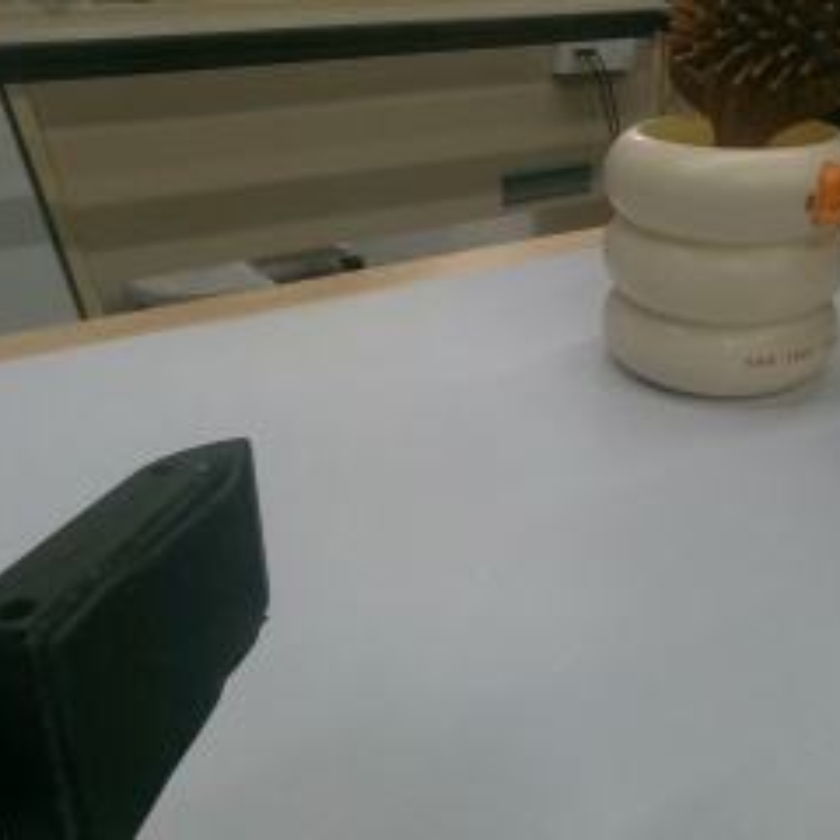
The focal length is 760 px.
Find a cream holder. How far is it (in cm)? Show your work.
Pixel: (726, 250)
Opposite edges: (724, 395), (738, 147)
Apparent size = sqrt((738 - 724)^2 + (395 - 147)^2) = 248 px
Real size: about 9.3 cm
Distance = focal length * real size / apparent size = 760 * 9.3 / 248 = 28.5 cm
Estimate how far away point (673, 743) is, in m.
0.17
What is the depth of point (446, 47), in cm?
106.4
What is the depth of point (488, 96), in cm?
144.7
